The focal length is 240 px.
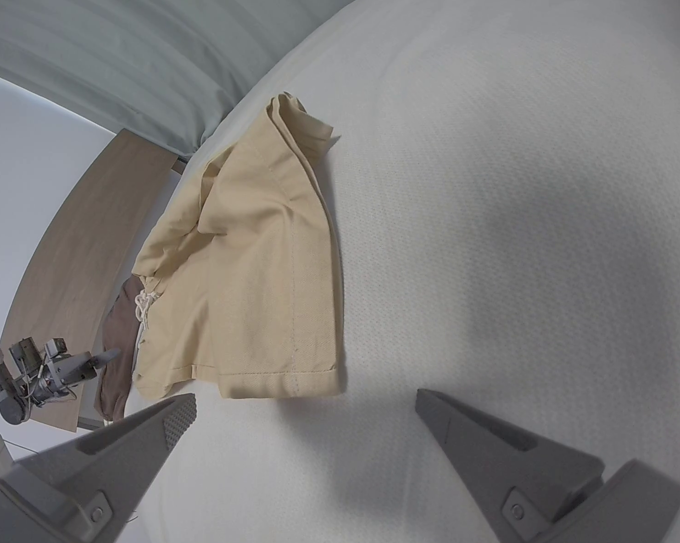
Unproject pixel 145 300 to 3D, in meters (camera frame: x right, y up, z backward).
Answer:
(-0.357, -0.053, -0.348)

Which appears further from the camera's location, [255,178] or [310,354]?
[255,178]

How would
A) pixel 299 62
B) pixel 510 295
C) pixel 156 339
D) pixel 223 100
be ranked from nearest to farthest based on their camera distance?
1. pixel 510 295
2. pixel 156 339
3. pixel 299 62
4. pixel 223 100

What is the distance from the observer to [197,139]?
1096mm

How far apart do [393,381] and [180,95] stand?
4.778ft

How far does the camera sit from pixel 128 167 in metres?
0.890

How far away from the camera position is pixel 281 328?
0.342 ft

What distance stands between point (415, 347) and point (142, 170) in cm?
150.3

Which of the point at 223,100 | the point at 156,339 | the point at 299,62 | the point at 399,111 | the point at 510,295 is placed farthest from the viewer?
the point at 223,100

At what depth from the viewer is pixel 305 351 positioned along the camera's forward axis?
0.099m

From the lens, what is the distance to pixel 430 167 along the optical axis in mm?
105

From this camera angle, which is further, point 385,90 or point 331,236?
point 385,90

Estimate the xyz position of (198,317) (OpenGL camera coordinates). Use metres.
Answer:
(-0.126, -0.042, -0.187)

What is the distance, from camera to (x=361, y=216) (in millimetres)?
124

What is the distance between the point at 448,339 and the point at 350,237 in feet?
0.227

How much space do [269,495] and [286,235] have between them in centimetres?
13.9

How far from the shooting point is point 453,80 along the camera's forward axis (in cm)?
11.5

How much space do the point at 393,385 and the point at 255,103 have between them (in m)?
0.710

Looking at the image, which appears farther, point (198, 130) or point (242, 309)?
point (198, 130)

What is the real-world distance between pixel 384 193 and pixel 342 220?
28 millimetres

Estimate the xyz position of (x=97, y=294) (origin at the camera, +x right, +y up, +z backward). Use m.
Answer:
(-0.986, -0.091, -0.663)

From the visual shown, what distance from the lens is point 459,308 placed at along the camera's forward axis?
78 mm

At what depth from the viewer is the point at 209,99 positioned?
915mm
